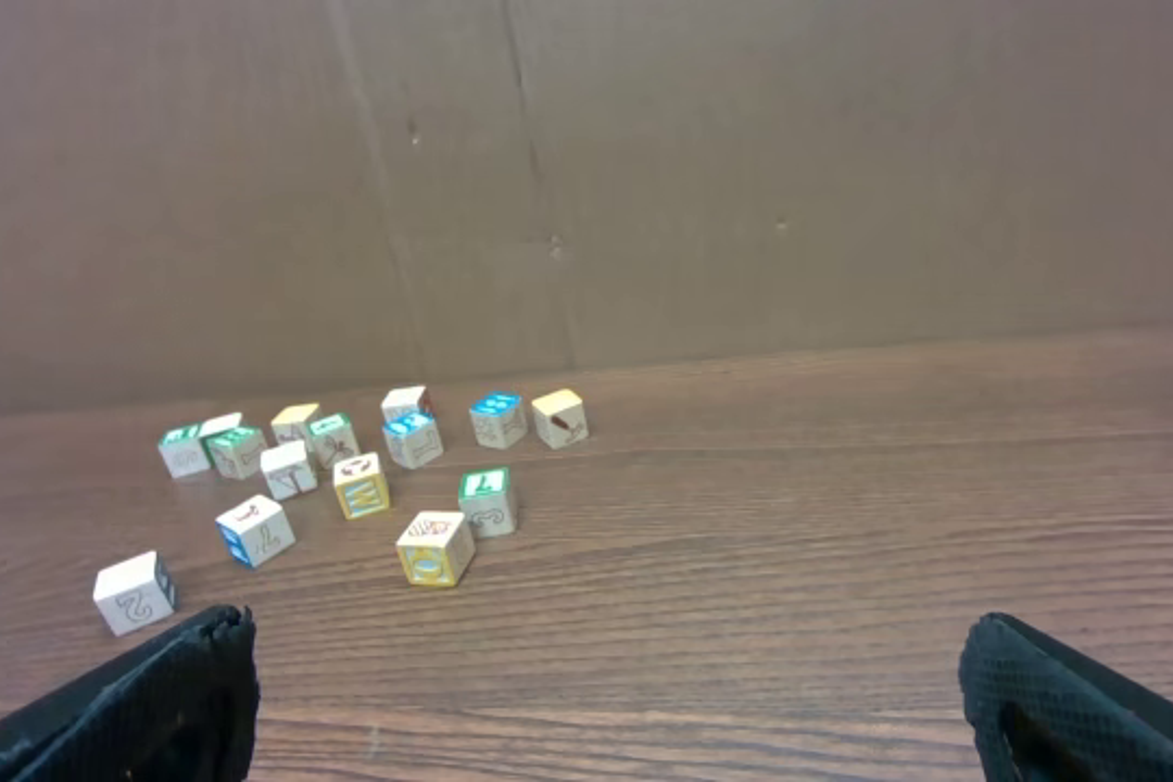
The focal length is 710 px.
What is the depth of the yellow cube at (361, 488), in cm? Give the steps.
Physical size ≈ 3.9 cm
Opposite edges: (353, 459), (369, 513)
Apparent size = √((369 - 353)² + (513 - 459)²) = 56 px
Distance = focal length × physical size / apparent size = 710 × 3.9 / 56 = 49.4 cm
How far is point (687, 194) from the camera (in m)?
0.576
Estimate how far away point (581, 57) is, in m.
0.541
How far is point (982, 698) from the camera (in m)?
0.091
